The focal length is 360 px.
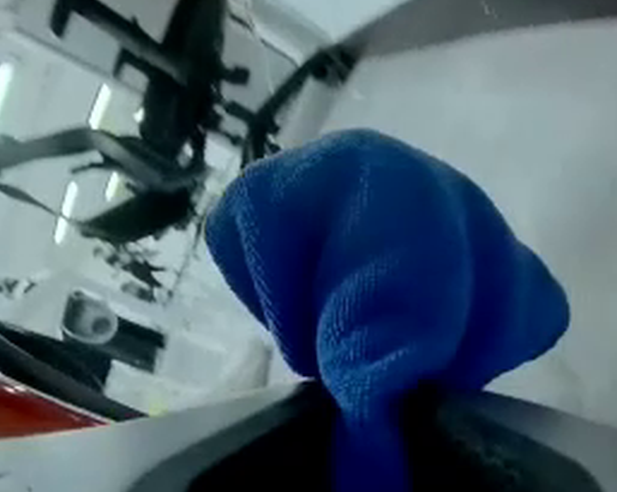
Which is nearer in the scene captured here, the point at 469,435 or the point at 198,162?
the point at 469,435

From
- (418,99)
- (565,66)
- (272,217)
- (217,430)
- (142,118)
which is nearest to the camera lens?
(217,430)

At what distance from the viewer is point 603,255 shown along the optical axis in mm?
159

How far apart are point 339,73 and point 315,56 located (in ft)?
0.356

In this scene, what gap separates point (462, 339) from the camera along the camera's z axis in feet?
0.315

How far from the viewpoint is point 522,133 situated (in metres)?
0.237

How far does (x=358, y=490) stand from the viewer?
95 mm

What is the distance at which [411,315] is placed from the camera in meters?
0.092

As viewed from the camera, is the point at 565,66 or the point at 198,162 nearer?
the point at 565,66

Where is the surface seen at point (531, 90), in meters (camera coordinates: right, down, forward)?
(0.175, -0.123, 0.237)

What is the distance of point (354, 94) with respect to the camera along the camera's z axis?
71.5 centimetres

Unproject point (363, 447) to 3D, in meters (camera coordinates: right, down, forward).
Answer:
(0.013, 0.055, 0.093)

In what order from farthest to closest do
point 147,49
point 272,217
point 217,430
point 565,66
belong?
point 147,49, point 565,66, point 272,217, point 217,430

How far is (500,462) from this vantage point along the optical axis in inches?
2.47

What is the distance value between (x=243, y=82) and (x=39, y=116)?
3422mm

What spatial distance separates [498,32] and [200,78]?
792 millimetres

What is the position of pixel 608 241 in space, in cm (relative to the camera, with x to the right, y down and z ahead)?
(16.2, 0.1, 15.8)

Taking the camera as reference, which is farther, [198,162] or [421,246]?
[198,162]

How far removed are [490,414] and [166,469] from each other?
6.8 cm

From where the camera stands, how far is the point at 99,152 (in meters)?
0.834

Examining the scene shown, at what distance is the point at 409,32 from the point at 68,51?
1.732m

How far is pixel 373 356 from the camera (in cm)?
9.3

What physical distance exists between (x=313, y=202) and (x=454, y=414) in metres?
0.066
